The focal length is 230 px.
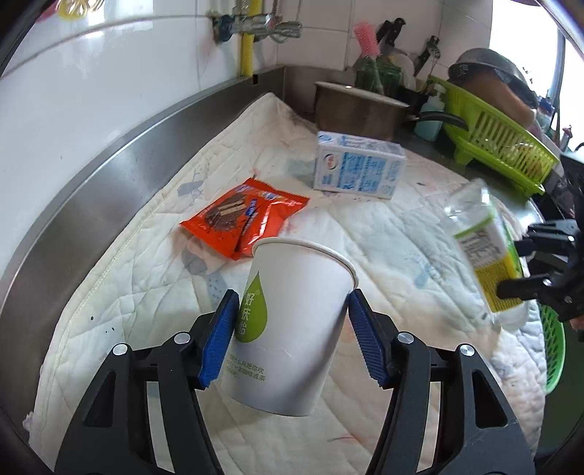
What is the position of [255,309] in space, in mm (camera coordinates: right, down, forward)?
(-18, 34, 99)

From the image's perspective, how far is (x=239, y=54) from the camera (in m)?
0.268

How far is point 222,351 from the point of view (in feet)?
0.278

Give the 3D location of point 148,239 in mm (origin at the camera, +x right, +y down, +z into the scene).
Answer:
(-127, 3, 167)

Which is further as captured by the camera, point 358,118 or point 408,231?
point 358,118

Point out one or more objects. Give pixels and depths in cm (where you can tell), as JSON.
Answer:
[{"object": "quilted cloth", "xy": [383, 237], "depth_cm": 23.0}, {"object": "metal pot", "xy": [358, 105], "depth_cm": 30.9}, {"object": "green rack", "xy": [493, 142]}, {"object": "white paper cup", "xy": [292, 322], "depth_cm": 9.4}, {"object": "orange snack wrapper", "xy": [245, 219], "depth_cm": 19.9}]

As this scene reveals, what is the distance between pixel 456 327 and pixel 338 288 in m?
0.156

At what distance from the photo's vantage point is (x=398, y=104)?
11.59 inches

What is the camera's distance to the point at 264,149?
0.328 metres

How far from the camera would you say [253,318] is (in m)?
0.097

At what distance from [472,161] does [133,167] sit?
705mm

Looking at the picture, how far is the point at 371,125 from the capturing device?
1.092ft

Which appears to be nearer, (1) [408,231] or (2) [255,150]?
(1) [408,231]

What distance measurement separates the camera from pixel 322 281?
104 mm

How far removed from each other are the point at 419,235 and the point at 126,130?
0.323m

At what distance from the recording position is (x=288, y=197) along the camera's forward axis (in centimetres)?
23.3

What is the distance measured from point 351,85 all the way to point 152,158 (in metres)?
0.456

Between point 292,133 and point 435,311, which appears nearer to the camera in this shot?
point 435,311
